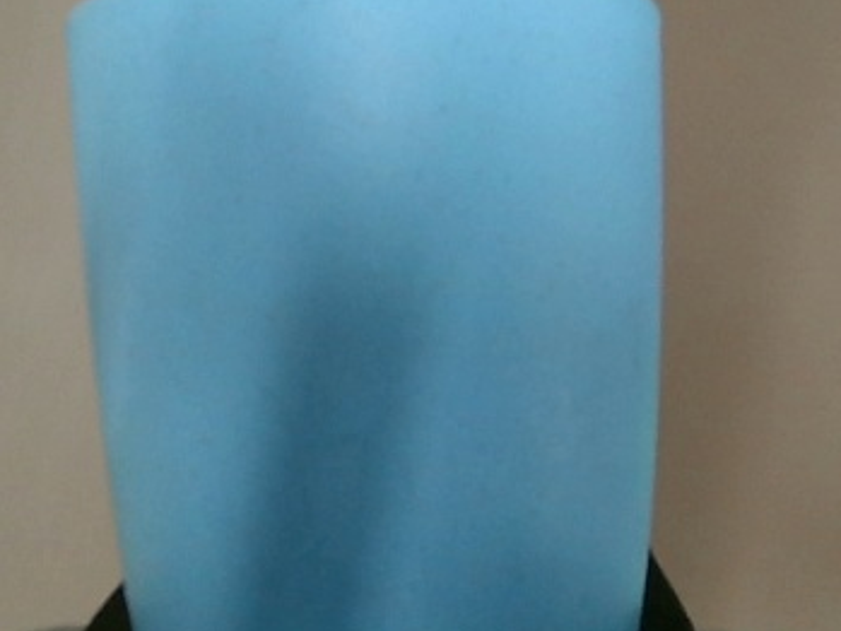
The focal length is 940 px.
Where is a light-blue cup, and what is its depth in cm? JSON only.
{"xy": [369, 167], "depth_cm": 8.4}
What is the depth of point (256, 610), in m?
0.094
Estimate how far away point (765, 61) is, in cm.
56.9
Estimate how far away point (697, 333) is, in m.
0.567
